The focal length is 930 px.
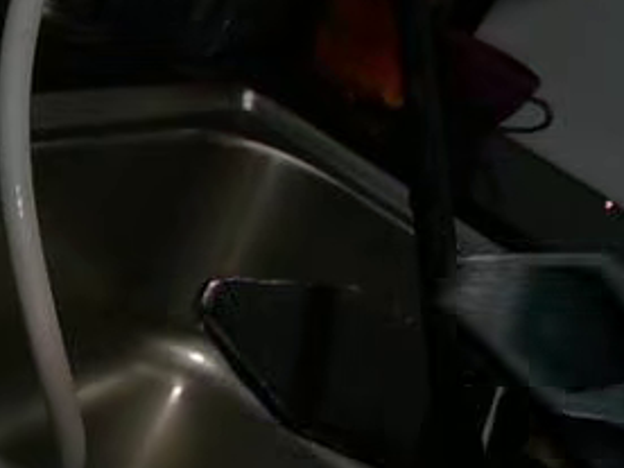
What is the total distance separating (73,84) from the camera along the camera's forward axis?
536 millimetres

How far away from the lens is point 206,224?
0.629 m

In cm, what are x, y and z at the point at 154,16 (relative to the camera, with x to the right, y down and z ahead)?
(-10.2, -14.1, 63.7)

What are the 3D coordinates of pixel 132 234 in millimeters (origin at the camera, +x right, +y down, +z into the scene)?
(-112, 1, 594)

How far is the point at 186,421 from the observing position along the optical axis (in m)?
0.633

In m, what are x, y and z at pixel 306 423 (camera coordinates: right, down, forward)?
(-0.001, 0.026, 0.124)

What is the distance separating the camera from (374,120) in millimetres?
720

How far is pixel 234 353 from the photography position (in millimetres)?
124

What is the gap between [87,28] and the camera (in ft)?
1.863

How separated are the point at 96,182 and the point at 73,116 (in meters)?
0.040

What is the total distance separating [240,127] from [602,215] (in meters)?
0.325

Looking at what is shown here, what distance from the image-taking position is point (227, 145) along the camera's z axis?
2.042ft

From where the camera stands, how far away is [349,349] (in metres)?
0.131

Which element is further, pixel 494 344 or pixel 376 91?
pixel 376 91

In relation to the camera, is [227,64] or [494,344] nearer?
[494,344]

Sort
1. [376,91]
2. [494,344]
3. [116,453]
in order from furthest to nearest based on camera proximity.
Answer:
1. [376,91]
2. [116,453]
3. [494,344]

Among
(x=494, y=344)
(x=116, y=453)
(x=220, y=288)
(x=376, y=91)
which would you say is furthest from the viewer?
(x=376, y=91)

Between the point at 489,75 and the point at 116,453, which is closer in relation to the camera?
the point at 116,453

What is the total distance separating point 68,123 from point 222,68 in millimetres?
175

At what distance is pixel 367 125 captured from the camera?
27.84 inches

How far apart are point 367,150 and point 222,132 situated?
11.0cm

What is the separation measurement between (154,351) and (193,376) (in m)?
0.033

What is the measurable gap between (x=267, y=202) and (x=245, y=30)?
0.127 metres
